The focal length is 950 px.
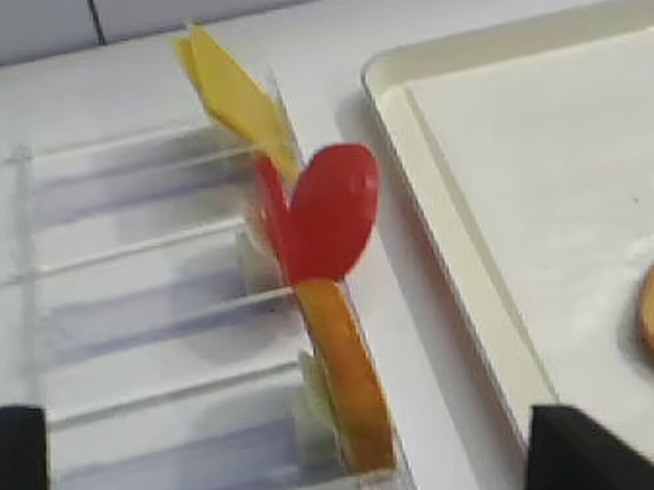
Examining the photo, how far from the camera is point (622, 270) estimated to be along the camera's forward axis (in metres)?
0.533

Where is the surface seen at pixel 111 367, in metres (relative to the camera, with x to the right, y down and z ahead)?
(-0.119, 0.067, 0.517)

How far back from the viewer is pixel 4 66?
707mm

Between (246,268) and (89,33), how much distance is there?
11.55 inches

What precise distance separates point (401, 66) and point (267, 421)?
0.278m

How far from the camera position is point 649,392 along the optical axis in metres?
0.482

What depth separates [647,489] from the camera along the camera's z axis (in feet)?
0.310

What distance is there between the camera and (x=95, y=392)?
1.662ft

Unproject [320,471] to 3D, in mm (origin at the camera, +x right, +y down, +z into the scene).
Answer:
(-3, 111, 465)

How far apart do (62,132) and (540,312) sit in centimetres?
34.6

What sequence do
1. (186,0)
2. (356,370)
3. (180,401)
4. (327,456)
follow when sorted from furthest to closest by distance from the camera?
(186,0), (180,401), (327,456), (356,370)

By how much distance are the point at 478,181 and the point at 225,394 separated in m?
0.207

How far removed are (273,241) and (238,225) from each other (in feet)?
0.284

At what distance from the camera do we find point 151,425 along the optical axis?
1.609 feet

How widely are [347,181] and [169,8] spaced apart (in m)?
0.280

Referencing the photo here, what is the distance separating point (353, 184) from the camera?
0.503 metres

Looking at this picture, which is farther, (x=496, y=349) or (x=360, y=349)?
(x=496, y=349)

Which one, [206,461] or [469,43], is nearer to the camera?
[206,461]

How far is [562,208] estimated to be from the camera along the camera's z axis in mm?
567

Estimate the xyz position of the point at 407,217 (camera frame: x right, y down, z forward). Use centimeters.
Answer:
(4.8, -1.6, 57.4)

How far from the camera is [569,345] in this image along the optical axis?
503 millimetres

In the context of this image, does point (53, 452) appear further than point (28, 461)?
Yes

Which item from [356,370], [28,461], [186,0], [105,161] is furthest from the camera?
[186,0]
